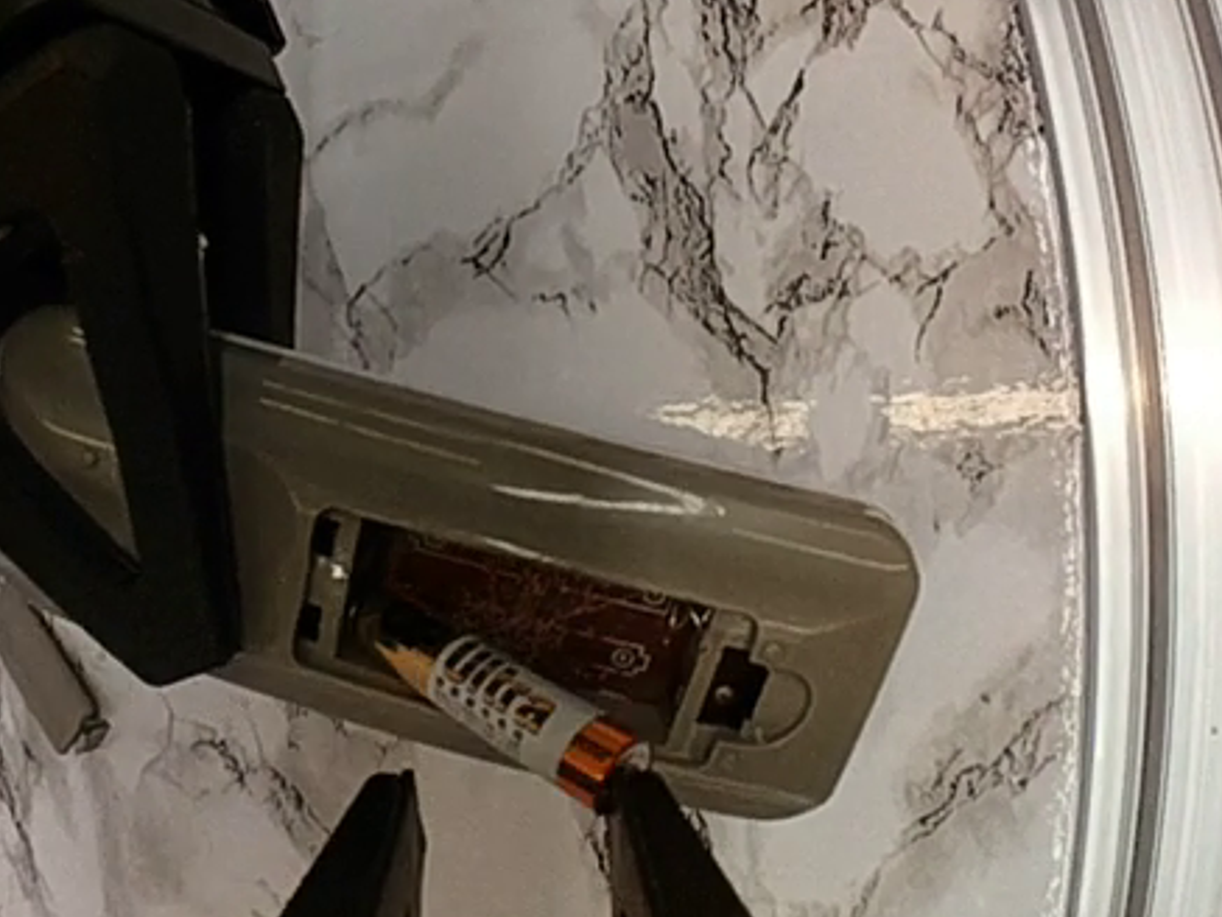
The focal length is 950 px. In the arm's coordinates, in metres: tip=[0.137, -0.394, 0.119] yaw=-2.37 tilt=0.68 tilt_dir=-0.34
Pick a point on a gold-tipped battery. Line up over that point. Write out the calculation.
Gold-tipped battery: pixel (557, 736)
Spot straight below the gripper: (540, 791)
Gap right in the picture ~ 0.003 m
Gap up in the picture ~ 0.007 m
Picture right, in the arm's axes = (cos(yaw), sin(yaw)) = (cos(-2.37), sin(-2.37)) = (-0.717, -0.697)
Picture up, in the arm's axes = (-sin(yaw), cos(yaw)) = (0.697, -0.717)
Move = gap right * picture right + gap up * picture up = 0.003 * (-0.717, -0.697) + 0.007 * (0.697, -0.717) = (0.003, -0.007) m
Goal = tip + move = (0.137, -0.394) + (0.003, -0.007) = (0.140, -0.401) m
Distance to move = sqrt(0.003**2 + (-0.007)**2) = 0.008 m
Lined up already (within 0.02 m)? 0.008 < 0.02, so yes
